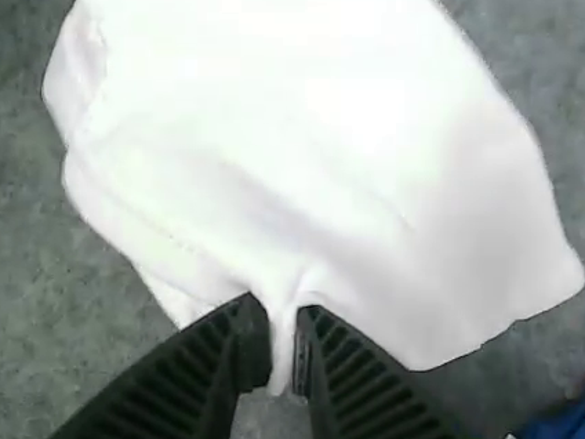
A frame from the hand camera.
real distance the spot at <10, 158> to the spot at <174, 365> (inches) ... 5
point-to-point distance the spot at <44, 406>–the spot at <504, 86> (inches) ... 8
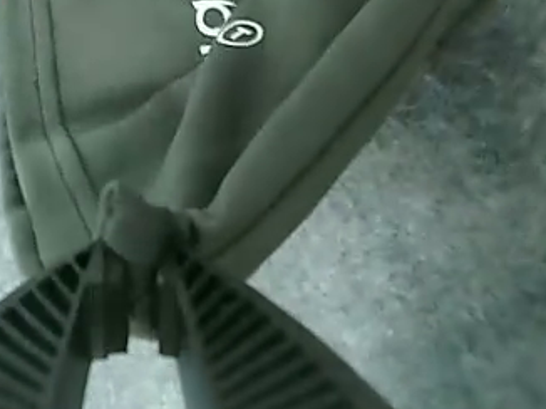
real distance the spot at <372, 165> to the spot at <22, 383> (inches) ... 6
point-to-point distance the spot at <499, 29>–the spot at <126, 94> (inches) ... 4
